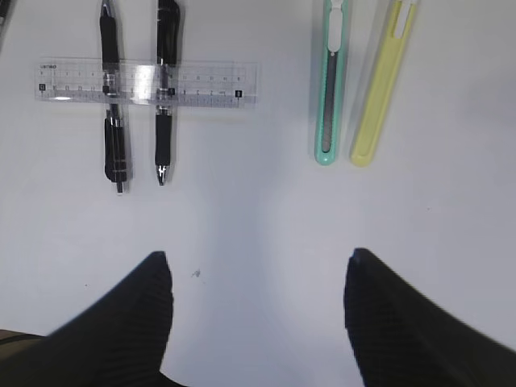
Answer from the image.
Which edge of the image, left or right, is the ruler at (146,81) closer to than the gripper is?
Left.
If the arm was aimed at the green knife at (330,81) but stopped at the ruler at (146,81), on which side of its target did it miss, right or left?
Left.
